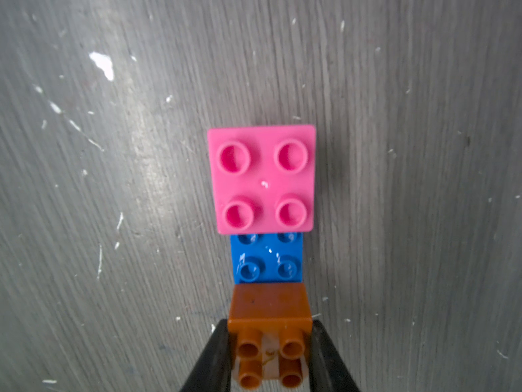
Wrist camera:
fingers to the blue bar seen at (266, 258) forward along the tool axis	0.4 inches.
shift to point the gripper at the pink brick seen at (261, 179)	Left: 0.2 inches and up: 2.5 inches.
in-plane offset from the tool axis to the orange brick seen at (268, 300)	Left: 0.2 inches and up: 0.7 inches.
the blue bar seen at (266, 258) in-plane fingertip correction	Left: 0.2 inches and up: 1.1 inches.
